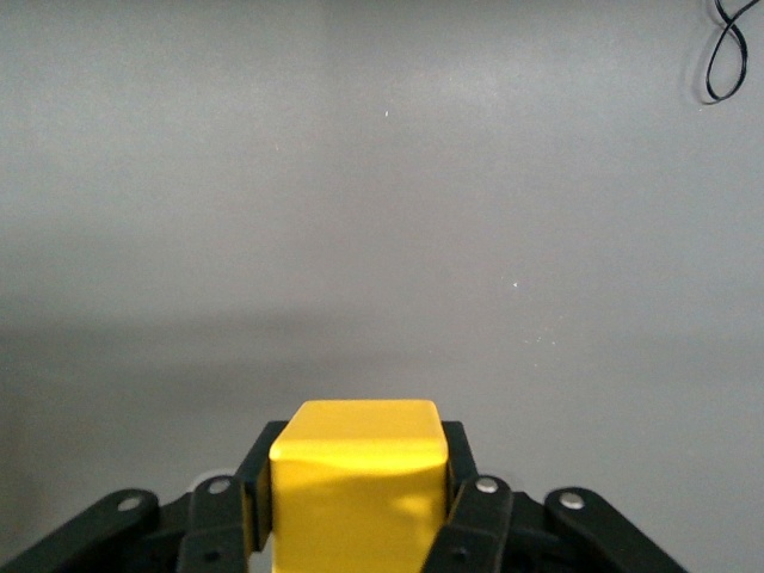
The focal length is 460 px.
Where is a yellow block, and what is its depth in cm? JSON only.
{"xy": [356, 464], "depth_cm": 12.5}
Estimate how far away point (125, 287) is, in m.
0.535
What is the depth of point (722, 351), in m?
0.537
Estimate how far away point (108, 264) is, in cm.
52.9
